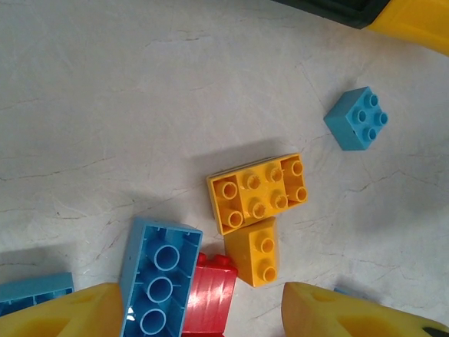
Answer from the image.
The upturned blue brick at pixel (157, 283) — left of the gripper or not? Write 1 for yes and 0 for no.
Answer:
1
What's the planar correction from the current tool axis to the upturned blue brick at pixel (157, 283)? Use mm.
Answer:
The gripper should go 21 mm left and 38 mm down.
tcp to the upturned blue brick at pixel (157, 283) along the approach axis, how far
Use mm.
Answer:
Around 46 mm forward.
